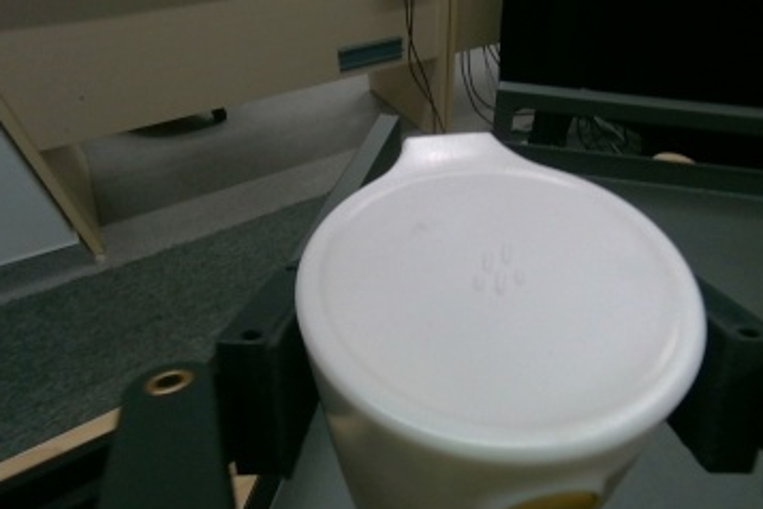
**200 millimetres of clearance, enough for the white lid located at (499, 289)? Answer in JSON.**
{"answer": true}

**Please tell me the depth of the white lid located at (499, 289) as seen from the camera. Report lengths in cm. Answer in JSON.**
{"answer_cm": 7.7}

